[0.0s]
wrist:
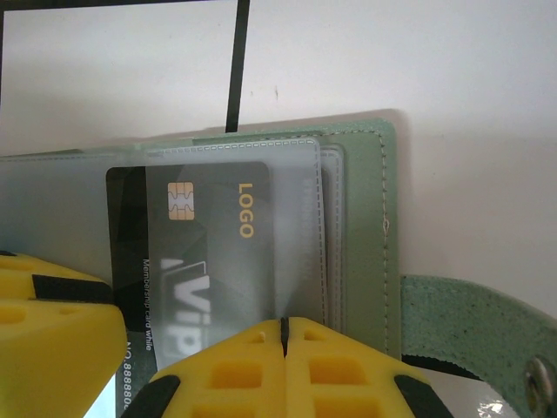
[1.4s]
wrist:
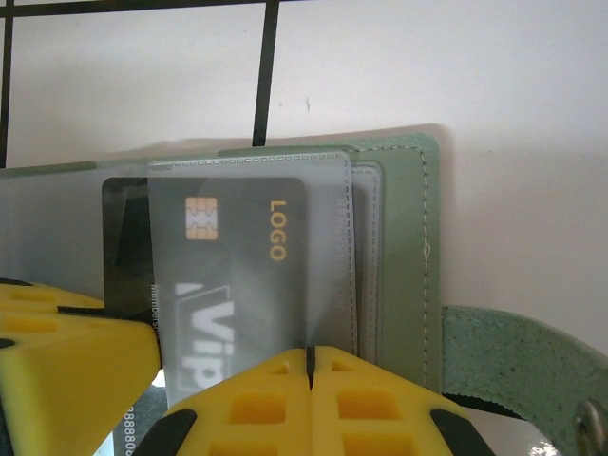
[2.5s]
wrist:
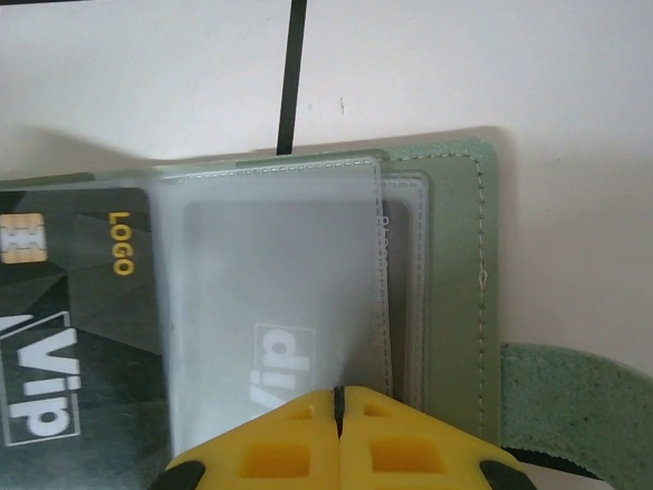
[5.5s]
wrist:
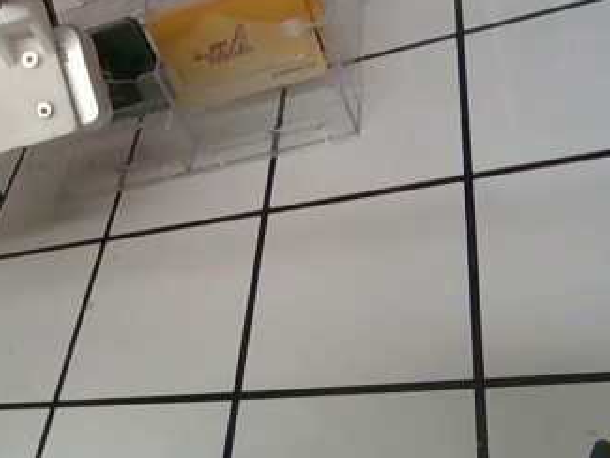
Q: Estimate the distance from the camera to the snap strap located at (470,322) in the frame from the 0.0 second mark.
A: Looks like 0.086 meters.
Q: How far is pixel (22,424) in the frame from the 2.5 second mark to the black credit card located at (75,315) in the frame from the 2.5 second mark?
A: Just about 0.028 meters.
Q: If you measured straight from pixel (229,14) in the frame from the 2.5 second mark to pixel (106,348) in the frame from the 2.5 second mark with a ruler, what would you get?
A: I'd say 0.087 meters.
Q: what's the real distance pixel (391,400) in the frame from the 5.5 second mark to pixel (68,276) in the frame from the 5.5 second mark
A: Somewhere around 0.202 meters.
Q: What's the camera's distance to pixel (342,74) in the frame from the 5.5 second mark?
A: Roughly 0.385 meters.
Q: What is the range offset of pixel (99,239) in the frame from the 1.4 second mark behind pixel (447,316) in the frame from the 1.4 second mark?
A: It's 0.023 meters deeper.
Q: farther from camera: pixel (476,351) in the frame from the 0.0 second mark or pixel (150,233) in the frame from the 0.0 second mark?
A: Probably pixel (150,233) in the frame from the 0.0 second mark.
